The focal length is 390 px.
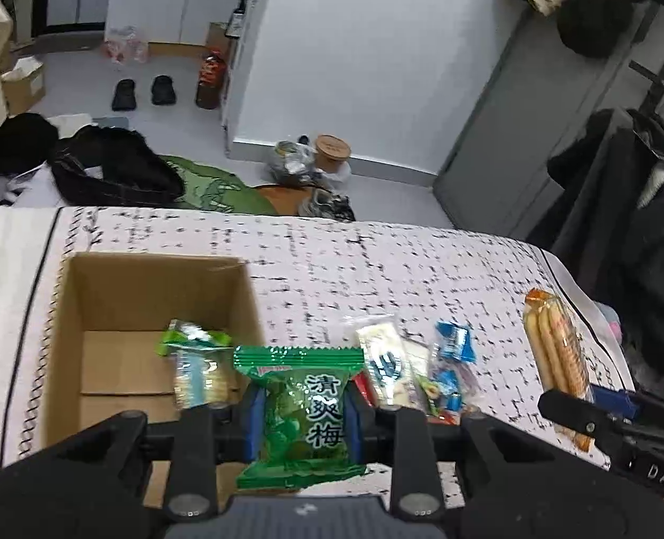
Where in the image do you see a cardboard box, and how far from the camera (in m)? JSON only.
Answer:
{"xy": [66, 346], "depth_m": 0.247}

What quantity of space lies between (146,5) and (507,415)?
8.446 ft

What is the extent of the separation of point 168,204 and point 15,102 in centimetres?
100.9

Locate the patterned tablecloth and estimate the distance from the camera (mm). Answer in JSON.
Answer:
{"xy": [362, 261], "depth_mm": 522}

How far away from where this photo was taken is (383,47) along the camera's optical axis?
1.244 m

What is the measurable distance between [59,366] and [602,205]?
78.7 centimetres

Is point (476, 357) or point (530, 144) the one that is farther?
point (530, 144)

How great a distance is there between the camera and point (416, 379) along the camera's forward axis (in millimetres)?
370

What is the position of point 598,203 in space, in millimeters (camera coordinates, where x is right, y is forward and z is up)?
(497, 601, 131)

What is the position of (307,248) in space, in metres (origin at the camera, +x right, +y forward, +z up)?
(-0.031, 0.508, 0.027)

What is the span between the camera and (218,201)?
4.022 feet

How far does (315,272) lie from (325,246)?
51mm

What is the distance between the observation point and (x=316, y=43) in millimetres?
1186

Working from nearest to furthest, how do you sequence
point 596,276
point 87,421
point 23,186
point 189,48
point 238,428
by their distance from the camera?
point 238,428 → point 87,421 → point 596,276 → point 23,186 → point 189,48

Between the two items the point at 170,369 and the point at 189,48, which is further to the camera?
the point at 189,48

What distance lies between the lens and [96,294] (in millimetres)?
299

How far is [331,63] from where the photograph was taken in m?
1.256

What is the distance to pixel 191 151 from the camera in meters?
1.391

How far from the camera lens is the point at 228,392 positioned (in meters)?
0.324
